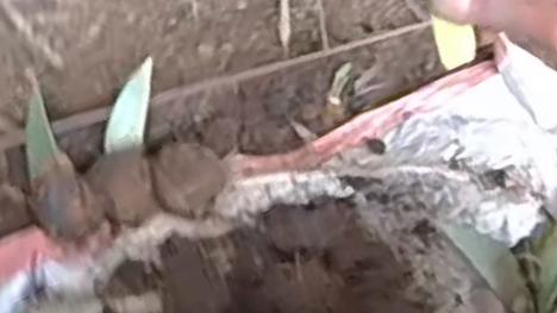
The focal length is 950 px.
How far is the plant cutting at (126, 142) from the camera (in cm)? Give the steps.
Endpoints: (133, 71), (138, 224)
Real span ≈ 17.2 cm
Span in the image = sqrt((138 - 133)^2 + (224 - 71)^2) = 153 px
Depth = focal length * real span / span in the image = 950 * 17.2 / 153 = 106.8 cm
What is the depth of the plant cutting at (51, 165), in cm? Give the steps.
Endpoints: (29, 77), (101, 223)
Real span ≈ 18.3 cm
Span in the image = sqrt((101 - 29)^2 + (223 - 77)^2) = 163 px
Depth = focal length * real span / span in the image = 950 * 18.3 / 163 = 106.7 cm
